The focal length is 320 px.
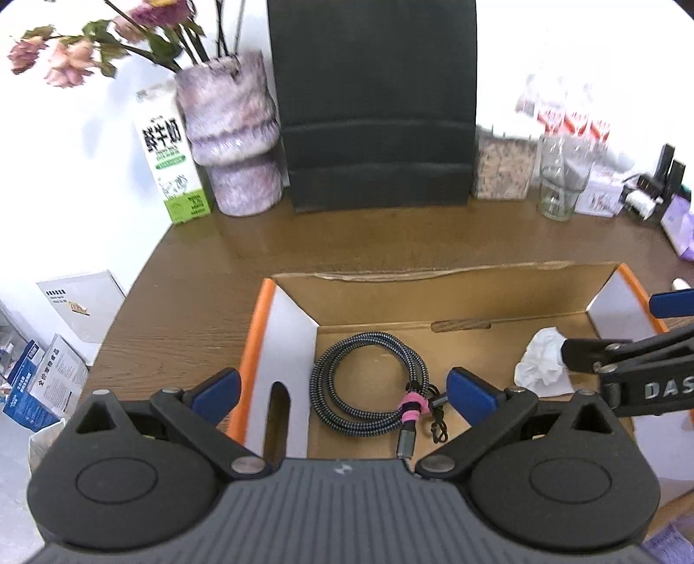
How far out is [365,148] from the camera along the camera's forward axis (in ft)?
1.294

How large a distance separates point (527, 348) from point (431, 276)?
0.104 meters

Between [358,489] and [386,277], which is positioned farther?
[386,277]

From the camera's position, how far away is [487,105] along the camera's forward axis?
43.1cm

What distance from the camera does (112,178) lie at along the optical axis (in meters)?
0.520

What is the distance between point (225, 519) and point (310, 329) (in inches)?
9.37

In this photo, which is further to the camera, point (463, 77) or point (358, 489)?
point (463, 77)

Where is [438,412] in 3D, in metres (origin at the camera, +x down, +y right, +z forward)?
(0.091, 0.070, 0.223)

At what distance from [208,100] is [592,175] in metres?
0.575

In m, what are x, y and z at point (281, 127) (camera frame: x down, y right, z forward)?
(-0.211, -0.081, 0.377)

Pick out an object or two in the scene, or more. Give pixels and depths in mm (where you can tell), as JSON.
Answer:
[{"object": "coiled black-and-grey braided cable", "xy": [368, 382]}, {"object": "open brown cardboard box", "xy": [434, 298], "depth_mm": 267}]

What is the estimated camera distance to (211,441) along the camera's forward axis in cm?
6.6

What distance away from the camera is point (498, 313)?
10.95 inches

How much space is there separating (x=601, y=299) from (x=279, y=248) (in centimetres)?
38.0

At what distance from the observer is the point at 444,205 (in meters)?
0.440

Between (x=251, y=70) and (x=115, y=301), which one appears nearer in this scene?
(x=251, y=70)

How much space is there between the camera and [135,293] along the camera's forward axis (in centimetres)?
36.9

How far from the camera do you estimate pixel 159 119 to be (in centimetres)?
36.6
